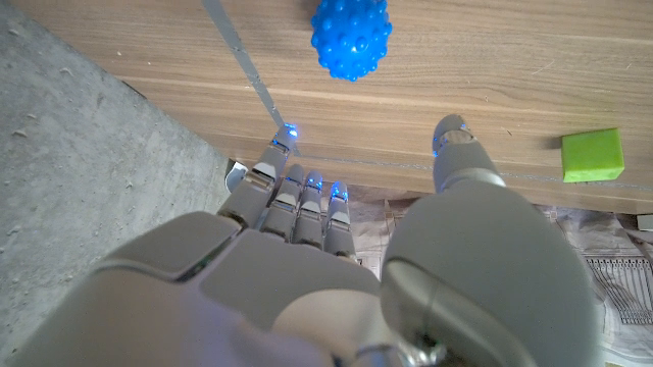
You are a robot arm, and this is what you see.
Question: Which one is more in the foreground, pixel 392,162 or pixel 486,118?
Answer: pixel 486,118

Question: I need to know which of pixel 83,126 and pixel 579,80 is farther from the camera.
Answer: pixel 83,126

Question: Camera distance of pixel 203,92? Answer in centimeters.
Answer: 34.1

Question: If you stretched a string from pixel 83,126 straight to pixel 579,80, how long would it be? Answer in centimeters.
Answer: 59.3

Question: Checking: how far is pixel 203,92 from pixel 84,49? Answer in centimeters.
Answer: 13.1

